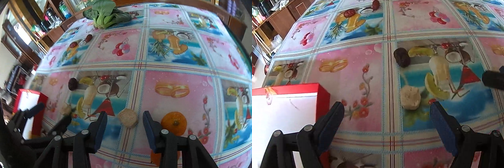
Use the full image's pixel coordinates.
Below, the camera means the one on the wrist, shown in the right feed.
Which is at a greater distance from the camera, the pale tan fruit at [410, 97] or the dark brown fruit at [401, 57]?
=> the dark brown fruit
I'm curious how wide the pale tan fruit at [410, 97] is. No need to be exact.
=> 2 cm
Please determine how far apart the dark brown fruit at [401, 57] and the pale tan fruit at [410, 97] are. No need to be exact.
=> 5 cm
